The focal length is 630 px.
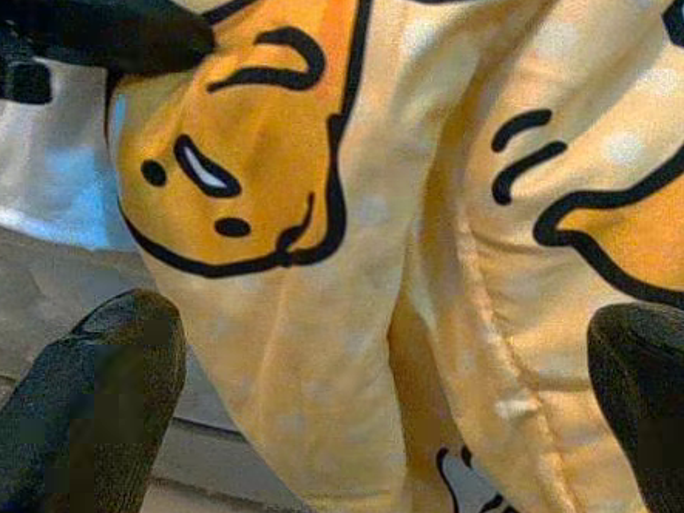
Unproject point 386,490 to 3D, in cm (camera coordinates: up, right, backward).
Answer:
(-10.7, 2.0, -28.1)

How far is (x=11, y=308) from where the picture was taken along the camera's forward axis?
0.382 m

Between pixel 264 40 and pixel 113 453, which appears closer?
pixel 113 453

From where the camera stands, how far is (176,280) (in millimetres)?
245

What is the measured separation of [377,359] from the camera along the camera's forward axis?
0.229 meters

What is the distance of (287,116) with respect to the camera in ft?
0.654

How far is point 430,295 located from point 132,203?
118mm

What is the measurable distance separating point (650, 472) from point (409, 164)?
4.51 inches

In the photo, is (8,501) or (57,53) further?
(57,53)

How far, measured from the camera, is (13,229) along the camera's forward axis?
0.291 metres

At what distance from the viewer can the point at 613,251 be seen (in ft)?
0.617

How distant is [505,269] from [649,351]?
0.382 ft

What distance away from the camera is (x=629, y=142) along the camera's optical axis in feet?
0.604

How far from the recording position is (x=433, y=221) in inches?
8.16

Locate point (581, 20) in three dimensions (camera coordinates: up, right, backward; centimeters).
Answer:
(6.7, 6.8, -17.6)

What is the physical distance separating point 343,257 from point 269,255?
0.118 ft

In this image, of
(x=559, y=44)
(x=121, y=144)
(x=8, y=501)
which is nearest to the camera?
(x=8, y=501)

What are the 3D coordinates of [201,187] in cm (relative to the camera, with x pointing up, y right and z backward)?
(2.5, -5.2, -22.7)

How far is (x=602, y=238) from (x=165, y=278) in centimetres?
16.1

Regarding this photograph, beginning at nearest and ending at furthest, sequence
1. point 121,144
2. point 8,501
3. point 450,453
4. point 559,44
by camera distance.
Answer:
point 8,501
point 559,44
point 121,144
point 450,453

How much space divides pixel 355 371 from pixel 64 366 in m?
0.166

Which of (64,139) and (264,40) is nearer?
(264,40)

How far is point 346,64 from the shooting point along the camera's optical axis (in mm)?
183
